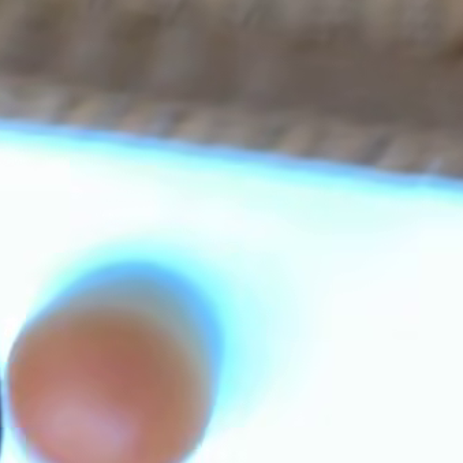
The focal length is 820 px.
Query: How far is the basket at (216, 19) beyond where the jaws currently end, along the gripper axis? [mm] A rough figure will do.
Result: 165
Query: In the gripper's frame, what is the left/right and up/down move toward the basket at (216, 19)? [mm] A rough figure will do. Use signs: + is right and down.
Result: -13, -11
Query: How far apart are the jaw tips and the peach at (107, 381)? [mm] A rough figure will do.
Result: 146
